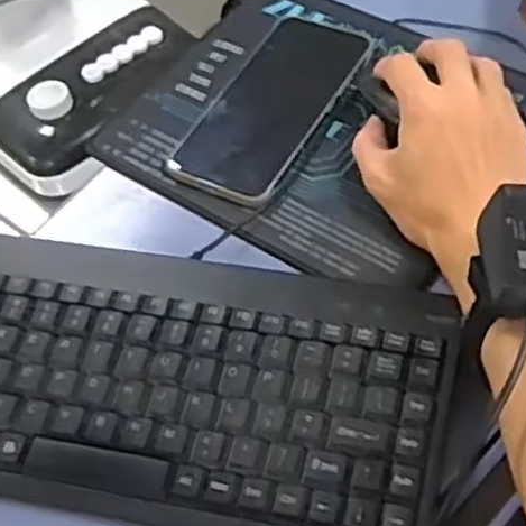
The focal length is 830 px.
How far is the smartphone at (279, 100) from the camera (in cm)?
55.4
